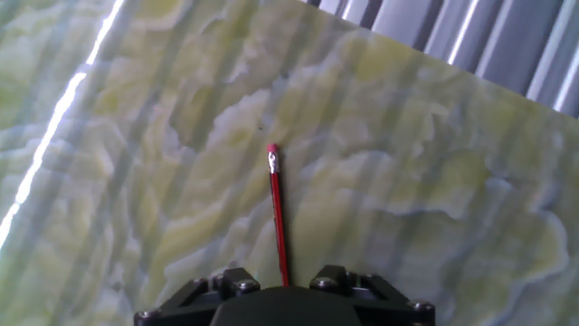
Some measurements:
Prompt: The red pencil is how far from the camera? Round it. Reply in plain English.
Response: The red pencil sits about 28 centimeters away.

